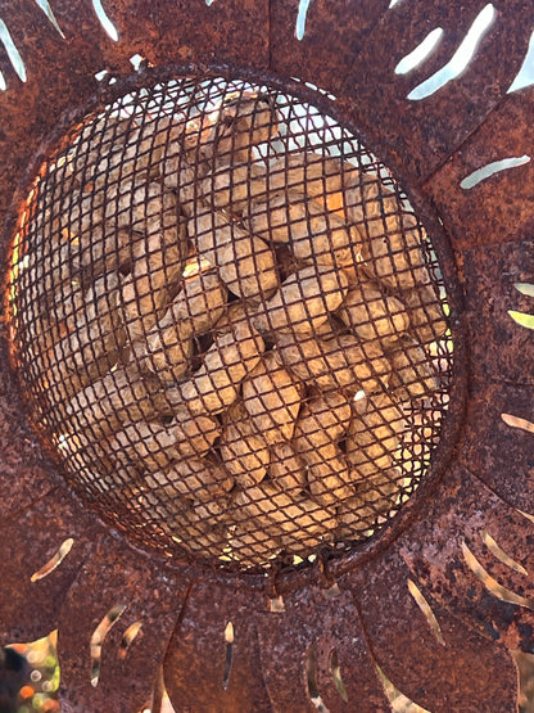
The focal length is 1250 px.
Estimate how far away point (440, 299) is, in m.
0.41
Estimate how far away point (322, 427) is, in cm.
43.4
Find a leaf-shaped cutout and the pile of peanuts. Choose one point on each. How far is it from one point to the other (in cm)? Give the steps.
Leaf-shaped cutout: pixel (457, 57), depth ~ 40.2 cm
Pile of peanuts: pixel (227, 329), depth ~ 43.6 cm
Gap in the image plane ~ 11.5 cm
Depth gap = 43.6 - 40.2 = 3.4 cm
Distance = sqrt(gap in the image plane**2 + depth gap**2) = sqrt(11.5**2 + 3.4**2) = 12.0 cm
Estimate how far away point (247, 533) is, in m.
0.45
